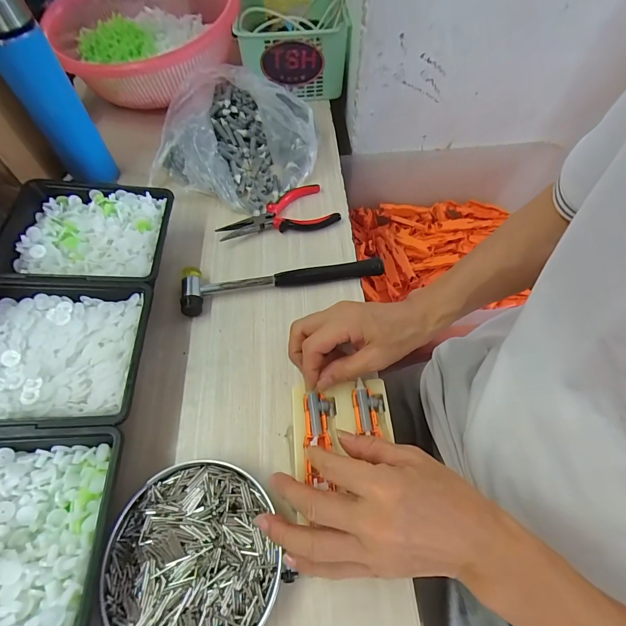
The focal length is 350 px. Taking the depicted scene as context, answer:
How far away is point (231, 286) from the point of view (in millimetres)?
413

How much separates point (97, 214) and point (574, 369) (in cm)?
50.7

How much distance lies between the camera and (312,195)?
508mm

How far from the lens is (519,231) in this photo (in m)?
0.338

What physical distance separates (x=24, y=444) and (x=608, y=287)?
449mm

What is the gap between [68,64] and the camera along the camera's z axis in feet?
1.779

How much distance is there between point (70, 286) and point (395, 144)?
0.567 metres

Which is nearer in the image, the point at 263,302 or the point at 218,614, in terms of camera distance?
the point at 218,614

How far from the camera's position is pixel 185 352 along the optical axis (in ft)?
1.270

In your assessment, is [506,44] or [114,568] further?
[506,44]

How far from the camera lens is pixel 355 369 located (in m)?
0.321

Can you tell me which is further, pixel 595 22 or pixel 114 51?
pixel 114 51

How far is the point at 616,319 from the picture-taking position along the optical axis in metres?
0.235

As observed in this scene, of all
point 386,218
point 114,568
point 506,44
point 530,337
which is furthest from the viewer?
point 386,218

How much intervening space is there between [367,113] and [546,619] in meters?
0.651

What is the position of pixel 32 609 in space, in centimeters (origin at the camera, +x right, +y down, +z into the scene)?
(-18.6, 19.7, 23.5)

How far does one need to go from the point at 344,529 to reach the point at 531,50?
70.1 centimetres

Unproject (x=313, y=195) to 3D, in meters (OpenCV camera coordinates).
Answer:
(0.000, -0.169, 0.508)

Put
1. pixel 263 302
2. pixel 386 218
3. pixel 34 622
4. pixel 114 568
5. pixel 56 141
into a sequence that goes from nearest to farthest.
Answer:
1. pixel 34 622
2. pixel 114 568
3. pixel 263 302
4. pixel 56 141
5. pixel 386 218

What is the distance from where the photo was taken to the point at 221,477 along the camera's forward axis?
11.86 inches

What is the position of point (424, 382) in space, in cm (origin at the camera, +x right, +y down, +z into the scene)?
(14.4, 9.0, 45.7)

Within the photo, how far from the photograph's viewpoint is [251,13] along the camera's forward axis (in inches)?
21.89

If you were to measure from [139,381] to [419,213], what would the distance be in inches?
25.10
